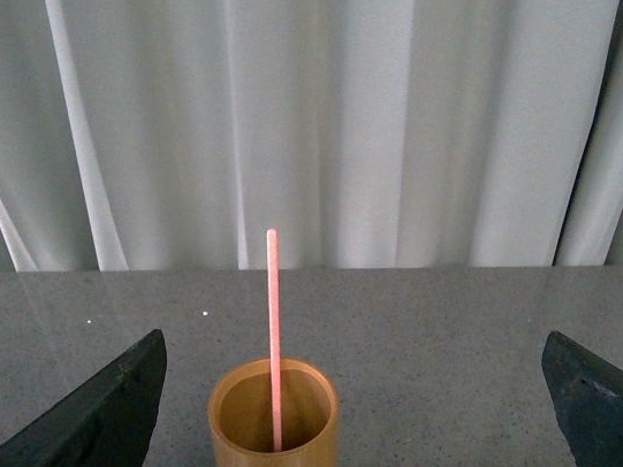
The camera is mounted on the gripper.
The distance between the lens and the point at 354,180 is 24 inches.
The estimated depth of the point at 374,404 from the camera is 18 inches.
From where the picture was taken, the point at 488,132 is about 23 inches away.
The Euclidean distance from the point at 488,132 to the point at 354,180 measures 7 inches.
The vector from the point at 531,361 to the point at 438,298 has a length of 5 inches.
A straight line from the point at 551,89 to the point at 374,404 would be 16 inches long.
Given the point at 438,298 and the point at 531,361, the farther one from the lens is the point at 438,298.
